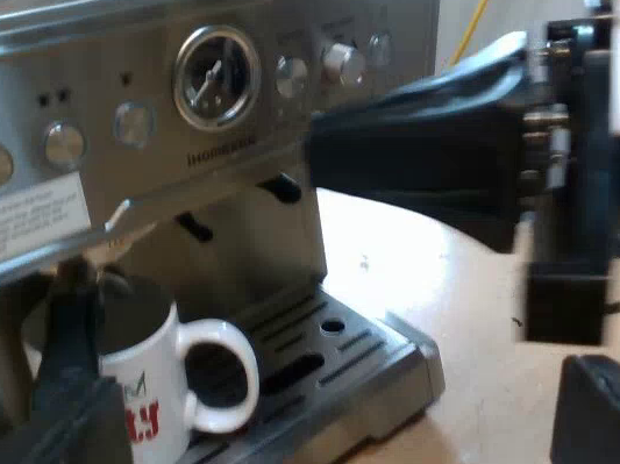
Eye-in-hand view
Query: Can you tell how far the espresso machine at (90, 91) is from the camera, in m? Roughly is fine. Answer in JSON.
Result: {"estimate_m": 0.28}
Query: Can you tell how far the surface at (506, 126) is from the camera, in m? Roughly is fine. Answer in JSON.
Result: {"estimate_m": 0.19}
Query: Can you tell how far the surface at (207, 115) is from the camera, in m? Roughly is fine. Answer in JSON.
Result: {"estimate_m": 0.32}
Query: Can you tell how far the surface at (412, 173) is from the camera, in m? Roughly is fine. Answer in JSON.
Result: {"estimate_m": 0.21}
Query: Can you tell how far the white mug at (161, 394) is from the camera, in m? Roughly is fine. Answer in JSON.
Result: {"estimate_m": 0.38}
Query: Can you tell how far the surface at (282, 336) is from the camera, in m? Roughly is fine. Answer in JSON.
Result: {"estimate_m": 0.51}
